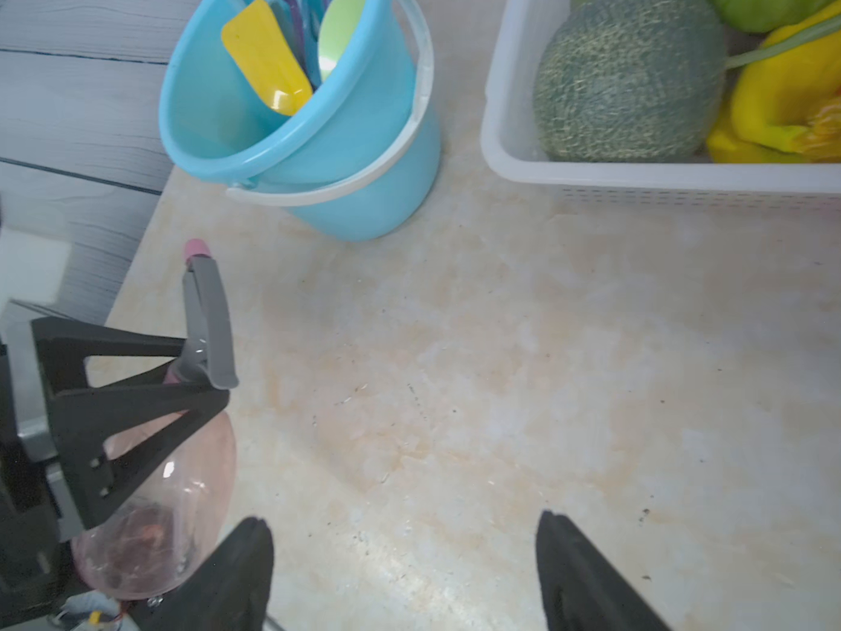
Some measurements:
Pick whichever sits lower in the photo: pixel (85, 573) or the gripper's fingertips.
pixel (85, 573)
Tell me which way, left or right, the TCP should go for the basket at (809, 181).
right
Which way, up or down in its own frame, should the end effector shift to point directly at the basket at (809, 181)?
up
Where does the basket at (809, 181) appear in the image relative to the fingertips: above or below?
above
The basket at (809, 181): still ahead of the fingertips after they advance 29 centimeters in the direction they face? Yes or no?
no
